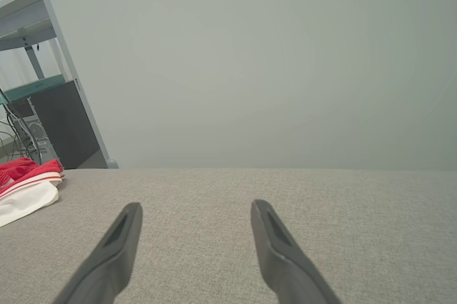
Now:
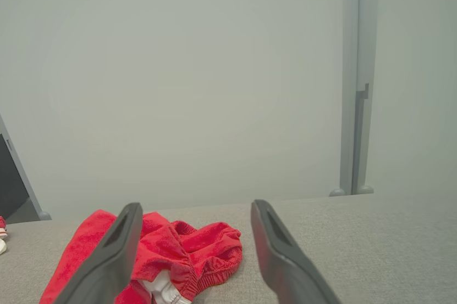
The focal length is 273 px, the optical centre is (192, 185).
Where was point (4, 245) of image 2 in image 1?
[56, 192]
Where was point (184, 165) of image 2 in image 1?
[270, 115]
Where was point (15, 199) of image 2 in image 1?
[89, 145]
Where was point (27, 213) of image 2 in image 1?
[97, 160]
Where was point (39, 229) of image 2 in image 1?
[99, 178]
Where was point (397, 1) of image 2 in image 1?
out of view
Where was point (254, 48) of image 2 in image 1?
out of view
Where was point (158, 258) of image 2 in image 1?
hidden
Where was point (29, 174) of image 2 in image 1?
[96, 118]
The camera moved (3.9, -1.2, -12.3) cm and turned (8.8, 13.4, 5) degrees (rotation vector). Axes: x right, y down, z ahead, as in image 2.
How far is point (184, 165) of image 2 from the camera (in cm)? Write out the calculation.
Same point in image 1: (270, 115)
Lens distortion: small
Without the rotation = (270, 115) rotated by (-8.8, -13.4, -5) degrees = (199, 157)
Disparity in x = 199 - 184 = 15 px
Pixels from centre = 199 - 192 = 7 px
Depth = (focal length * move right - pixels from centre * move ahead) / disparity = (273 * 3.9 - 7 * (-12.3)) / 15 = (1064.7 - (-86.1)) / 15 = 1150.8 / 15 = 76.7 cm
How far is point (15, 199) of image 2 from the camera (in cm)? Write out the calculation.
Same point in image 1: (89, 145)
Lens distortion: small
Without the rotation = (89, 145) rotated by (-8.8, -13.4, -5) degrees = (7, 198)
Disparity in x = 7 - 15 = -8 px, too small to triangulate
Depth by eye ~ 176.3 cm
